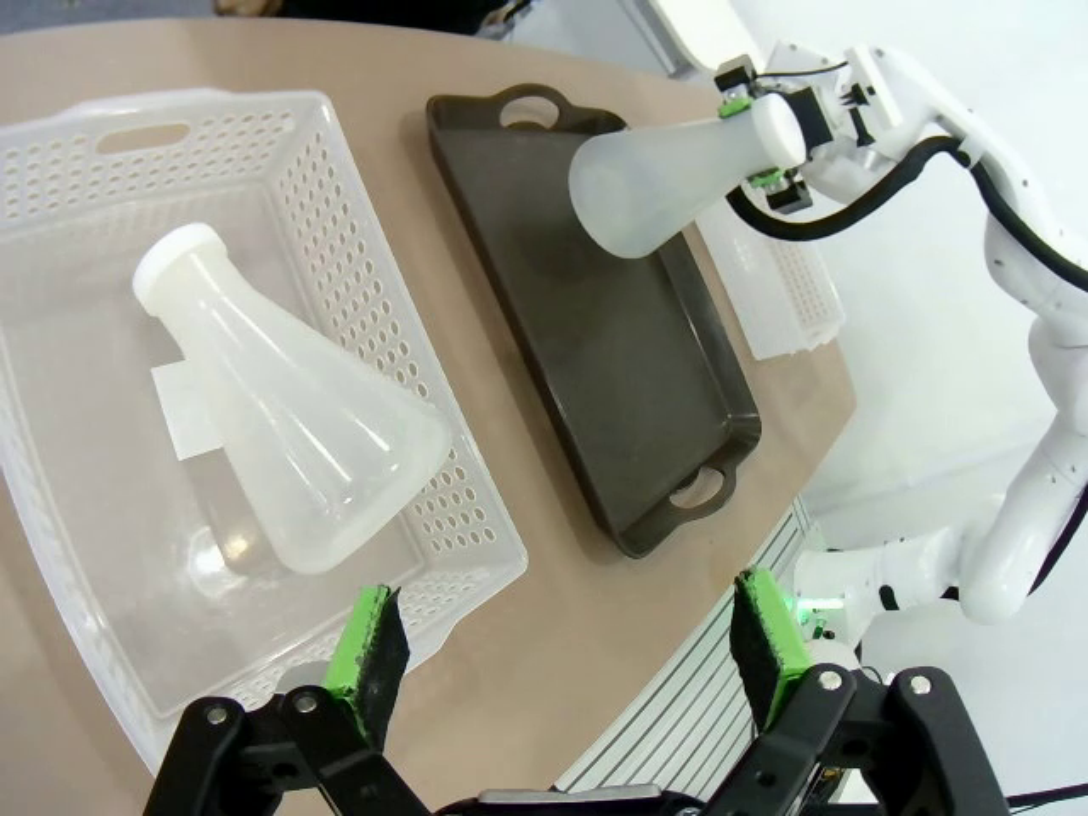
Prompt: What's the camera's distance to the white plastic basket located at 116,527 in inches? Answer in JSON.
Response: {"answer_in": 9.6}

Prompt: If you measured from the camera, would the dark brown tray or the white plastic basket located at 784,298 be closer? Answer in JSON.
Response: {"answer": "dark brown tray"}

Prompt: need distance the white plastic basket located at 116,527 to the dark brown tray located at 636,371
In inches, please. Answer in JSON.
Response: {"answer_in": 16.9}

